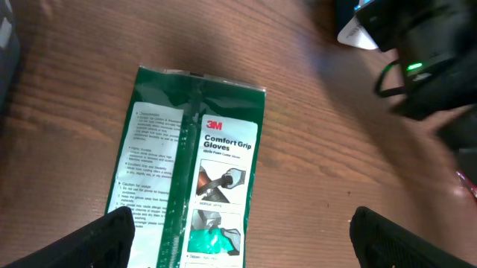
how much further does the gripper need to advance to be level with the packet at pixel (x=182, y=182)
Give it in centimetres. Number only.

11.5

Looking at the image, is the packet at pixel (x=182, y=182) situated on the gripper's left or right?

left

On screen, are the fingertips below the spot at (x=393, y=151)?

yes

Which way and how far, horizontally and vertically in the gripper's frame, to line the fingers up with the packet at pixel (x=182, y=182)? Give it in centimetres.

5.4 to the left, 7.0 down

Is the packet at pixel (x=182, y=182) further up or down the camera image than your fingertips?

up

